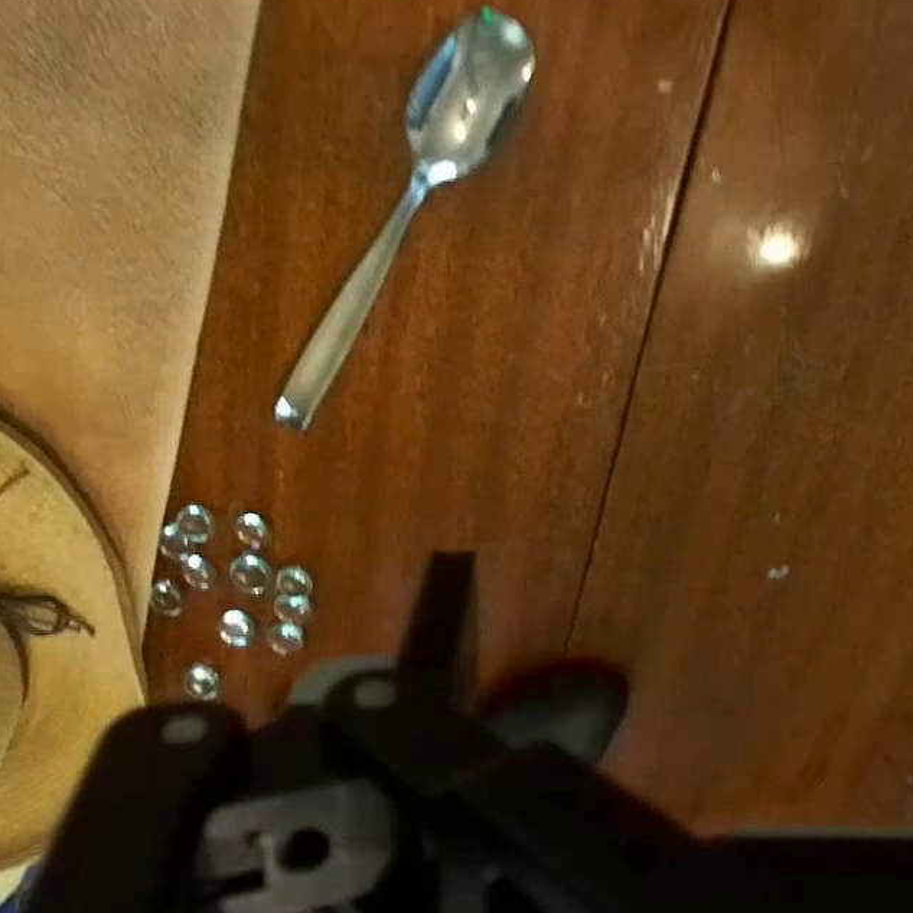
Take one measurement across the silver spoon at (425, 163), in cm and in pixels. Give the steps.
Real span ≈ 20.0 cm
Edge pixels: (275, 418), (511, 17)
Span in the image = sqrt((511 - 275)^2 + (418 - 17)^2) = 465 px
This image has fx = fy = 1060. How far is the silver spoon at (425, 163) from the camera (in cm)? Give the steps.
Depth = focal length * real span / span in the image = 1060 * 20.0 / 465 = 45.6 cm
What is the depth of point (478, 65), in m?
0.396
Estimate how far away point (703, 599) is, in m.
0.519
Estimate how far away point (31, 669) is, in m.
0.536
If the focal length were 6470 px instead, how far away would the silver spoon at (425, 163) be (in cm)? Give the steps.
Depth = focal length * real span / span in the image = 6470 * 20.0 / 465 = 278.3 cm
